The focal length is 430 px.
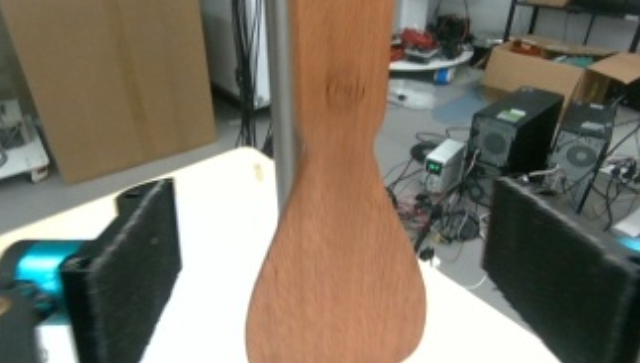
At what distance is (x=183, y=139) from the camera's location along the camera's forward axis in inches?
83.12

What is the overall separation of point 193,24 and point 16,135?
3.405 ft

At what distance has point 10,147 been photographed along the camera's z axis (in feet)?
6.46

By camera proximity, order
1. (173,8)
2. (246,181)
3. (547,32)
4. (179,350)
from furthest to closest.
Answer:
(547,32) → (173,8) → (246,181) → (179,350)

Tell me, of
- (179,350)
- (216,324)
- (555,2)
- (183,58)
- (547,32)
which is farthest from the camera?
(547,32)

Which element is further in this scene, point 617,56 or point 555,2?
point 555,2

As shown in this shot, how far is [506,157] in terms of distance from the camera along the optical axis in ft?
5.24

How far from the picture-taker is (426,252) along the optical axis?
1.51m

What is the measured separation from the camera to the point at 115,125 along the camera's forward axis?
6.194ft

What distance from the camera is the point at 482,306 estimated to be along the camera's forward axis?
462mm

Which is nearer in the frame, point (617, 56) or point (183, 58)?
point (183, 58)

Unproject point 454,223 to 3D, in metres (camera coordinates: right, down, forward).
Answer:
(0.497, 0.155, 1.640)

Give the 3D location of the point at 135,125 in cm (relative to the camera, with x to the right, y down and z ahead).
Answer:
(-85.6, -25.7, 193.9)

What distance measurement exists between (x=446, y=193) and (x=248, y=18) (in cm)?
101.5

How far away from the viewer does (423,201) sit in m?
1.75

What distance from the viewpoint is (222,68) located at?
2.46m

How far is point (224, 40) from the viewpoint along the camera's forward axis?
7.667 feet

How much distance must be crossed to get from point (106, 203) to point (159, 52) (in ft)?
4.66

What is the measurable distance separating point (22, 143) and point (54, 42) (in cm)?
67.5

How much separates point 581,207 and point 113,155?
1.94 meters

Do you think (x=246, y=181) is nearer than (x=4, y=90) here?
Yes

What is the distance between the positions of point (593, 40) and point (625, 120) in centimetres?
74.3

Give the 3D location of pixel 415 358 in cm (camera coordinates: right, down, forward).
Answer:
(8.8, 16.5, 40.6)
